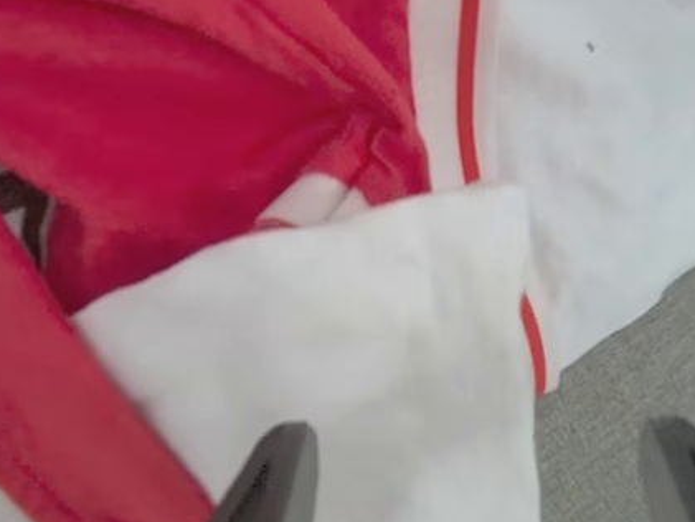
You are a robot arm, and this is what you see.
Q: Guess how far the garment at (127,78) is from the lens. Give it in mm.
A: About 146 mm.
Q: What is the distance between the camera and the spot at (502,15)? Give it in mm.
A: About 161 mm.
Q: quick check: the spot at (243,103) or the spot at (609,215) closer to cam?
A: The spot at (243,103).
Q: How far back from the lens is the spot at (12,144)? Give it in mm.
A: About 146 mm.
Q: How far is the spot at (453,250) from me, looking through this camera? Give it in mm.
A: About 126 mm.
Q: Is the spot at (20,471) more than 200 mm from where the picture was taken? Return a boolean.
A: False
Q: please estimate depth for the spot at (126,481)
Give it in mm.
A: About 140 mm.
